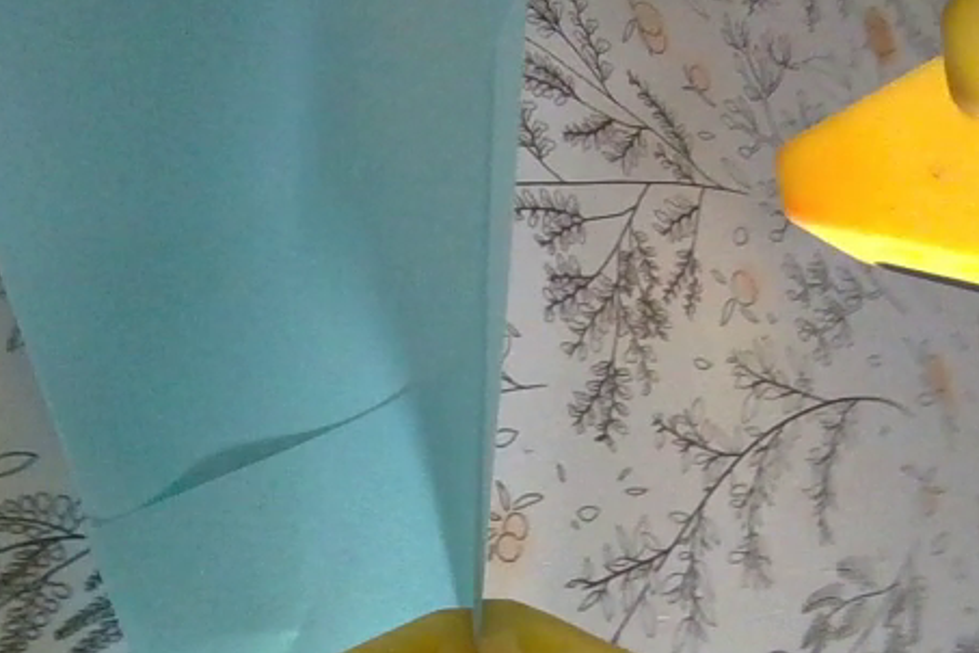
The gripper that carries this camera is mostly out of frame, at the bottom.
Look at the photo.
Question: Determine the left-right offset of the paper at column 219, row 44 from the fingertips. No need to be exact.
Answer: 4 centimetres left

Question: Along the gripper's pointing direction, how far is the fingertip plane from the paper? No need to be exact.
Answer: about 7 centimetres

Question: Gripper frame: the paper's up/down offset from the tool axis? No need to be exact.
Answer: 6 centimetres up

